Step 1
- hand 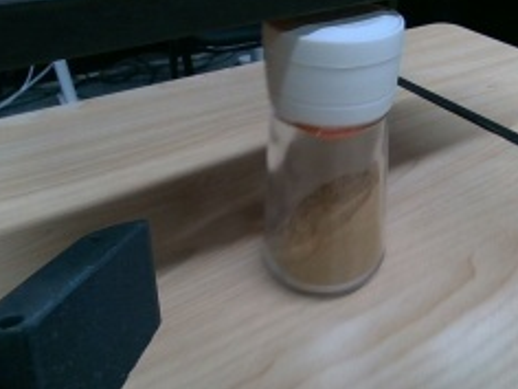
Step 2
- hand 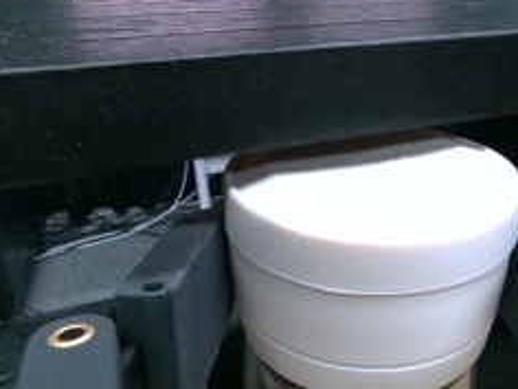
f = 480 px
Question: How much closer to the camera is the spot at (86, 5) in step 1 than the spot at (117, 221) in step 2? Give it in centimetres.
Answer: 179.7 centimeters.

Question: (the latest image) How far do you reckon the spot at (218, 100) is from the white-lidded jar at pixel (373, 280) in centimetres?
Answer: Approximately 3.6 centimeters.

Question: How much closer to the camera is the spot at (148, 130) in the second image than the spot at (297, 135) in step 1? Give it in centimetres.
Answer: 15.0 centimeters.

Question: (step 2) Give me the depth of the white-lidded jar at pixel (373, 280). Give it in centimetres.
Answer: Approximately 6.9 centimeters.

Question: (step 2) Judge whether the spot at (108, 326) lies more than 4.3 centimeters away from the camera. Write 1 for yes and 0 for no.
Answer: 1

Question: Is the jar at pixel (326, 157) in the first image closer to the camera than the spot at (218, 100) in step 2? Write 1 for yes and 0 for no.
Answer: 0

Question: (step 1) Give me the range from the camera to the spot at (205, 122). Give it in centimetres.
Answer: Approximately 46.8 centimeters.

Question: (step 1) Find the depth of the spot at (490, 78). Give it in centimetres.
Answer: Approximately 55.0 centimeters.

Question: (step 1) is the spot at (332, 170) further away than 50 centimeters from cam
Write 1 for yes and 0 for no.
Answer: 0

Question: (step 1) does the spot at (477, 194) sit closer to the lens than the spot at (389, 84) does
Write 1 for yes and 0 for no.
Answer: 0

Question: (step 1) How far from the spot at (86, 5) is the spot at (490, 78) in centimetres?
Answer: Approximately 51.9 centimeters.

